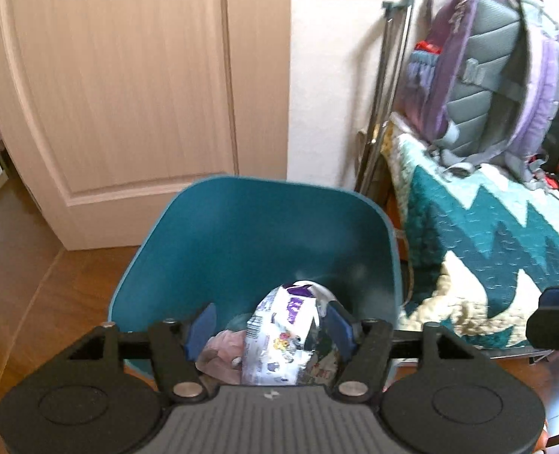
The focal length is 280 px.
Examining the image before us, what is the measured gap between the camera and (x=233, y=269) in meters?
0.393

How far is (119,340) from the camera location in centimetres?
7.9

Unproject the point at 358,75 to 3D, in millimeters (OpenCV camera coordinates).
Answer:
(193, -369, 594)

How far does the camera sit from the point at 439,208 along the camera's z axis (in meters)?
0.399

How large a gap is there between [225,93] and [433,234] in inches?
18.93

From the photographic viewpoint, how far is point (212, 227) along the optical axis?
34.0 centimetres

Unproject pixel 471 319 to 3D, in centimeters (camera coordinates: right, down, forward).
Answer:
(27.7, 12.8, 31.8)

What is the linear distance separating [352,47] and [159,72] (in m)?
0.431

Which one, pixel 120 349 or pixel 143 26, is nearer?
pixel 120 349

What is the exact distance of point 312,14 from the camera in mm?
491

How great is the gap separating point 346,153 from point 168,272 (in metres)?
0.627

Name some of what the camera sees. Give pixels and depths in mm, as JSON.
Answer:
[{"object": "beige door", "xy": [123, 102], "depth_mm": 511}, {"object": "teal trash bin", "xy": [266, 230], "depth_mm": 354}]

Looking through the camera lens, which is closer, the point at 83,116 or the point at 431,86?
the point at 431,86

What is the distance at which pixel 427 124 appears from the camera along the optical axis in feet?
1.624

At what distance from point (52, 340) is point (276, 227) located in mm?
782

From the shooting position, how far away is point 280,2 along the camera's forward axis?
1.339 ft

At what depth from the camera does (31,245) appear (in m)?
0.822

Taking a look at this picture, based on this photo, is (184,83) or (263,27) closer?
(263,27)
